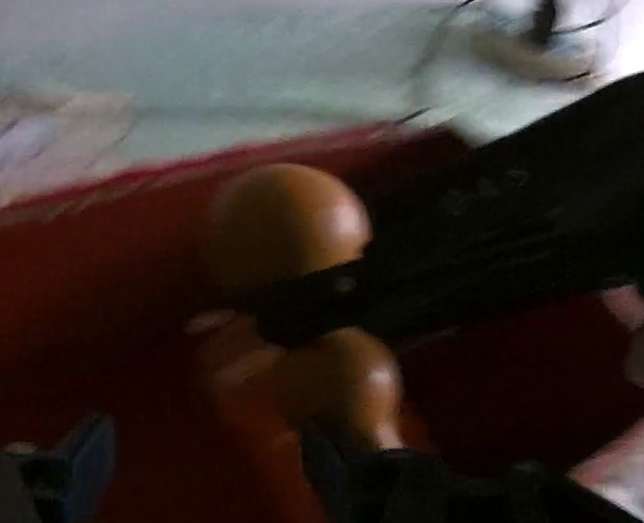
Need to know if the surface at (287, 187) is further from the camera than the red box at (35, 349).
Nope
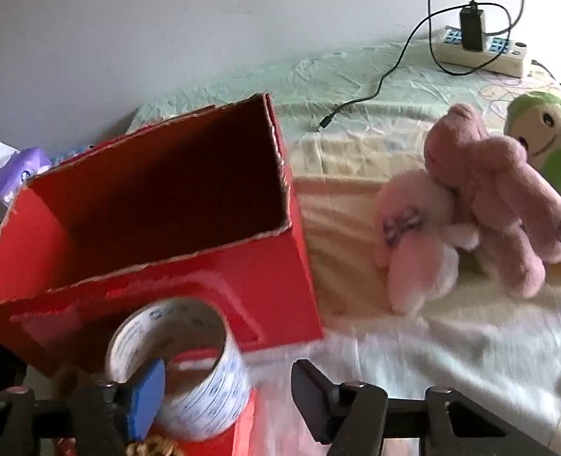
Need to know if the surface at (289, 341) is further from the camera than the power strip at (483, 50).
Nope
